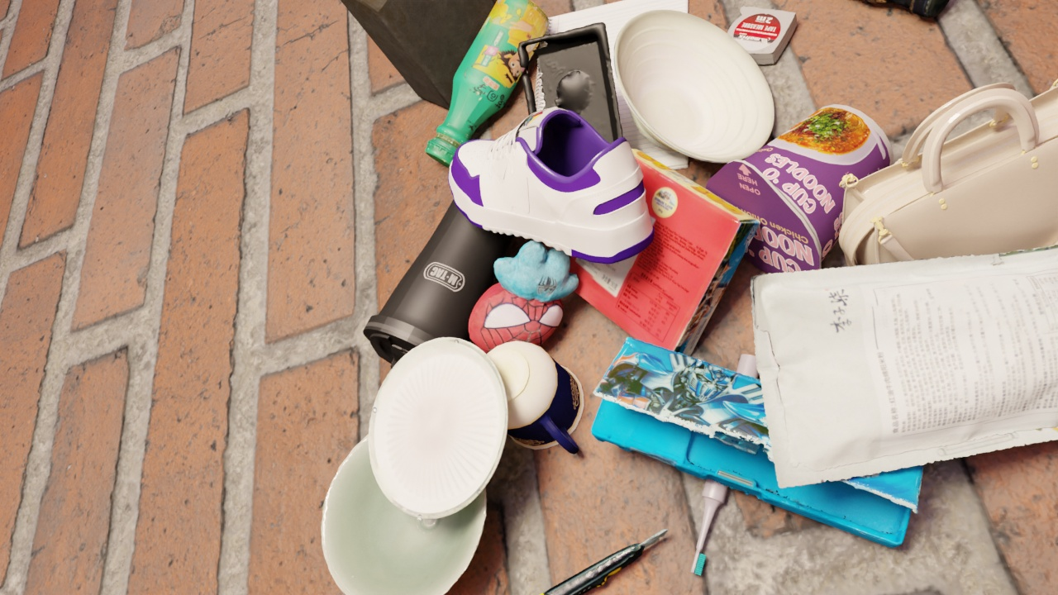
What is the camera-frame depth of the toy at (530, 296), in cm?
72.0
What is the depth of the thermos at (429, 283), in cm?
78.0
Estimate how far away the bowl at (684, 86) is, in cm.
75.0
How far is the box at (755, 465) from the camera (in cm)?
58.5
